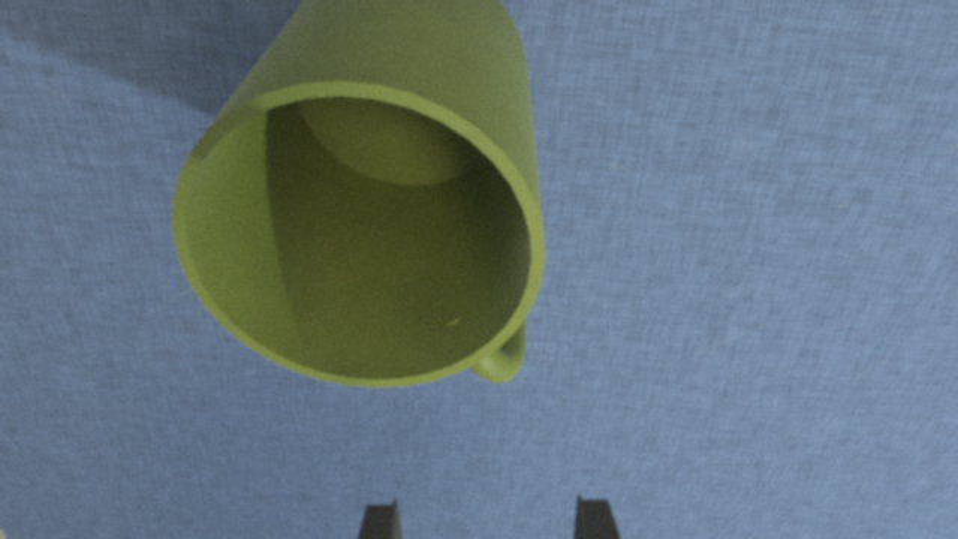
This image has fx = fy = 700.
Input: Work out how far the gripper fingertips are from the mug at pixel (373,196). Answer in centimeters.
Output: 15.5cm
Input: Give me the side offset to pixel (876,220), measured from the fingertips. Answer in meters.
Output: right by 0.155m
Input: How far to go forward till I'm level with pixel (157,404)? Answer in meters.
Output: 0.170m
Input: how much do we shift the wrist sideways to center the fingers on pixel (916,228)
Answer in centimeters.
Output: right by 17.2cm
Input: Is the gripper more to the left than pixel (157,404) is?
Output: no
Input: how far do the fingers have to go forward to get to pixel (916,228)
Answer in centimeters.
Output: 15.9cm
